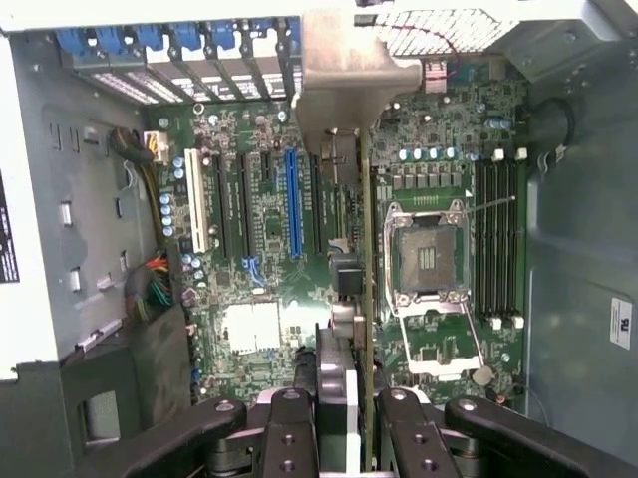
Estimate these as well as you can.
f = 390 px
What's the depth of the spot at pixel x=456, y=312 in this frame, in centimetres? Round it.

35cm

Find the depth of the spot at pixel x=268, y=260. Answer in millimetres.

347mm

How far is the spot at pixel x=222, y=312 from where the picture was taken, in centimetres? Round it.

35cm

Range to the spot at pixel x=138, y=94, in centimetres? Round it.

28cm

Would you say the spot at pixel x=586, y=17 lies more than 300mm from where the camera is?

nope

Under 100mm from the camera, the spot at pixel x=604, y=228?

nope

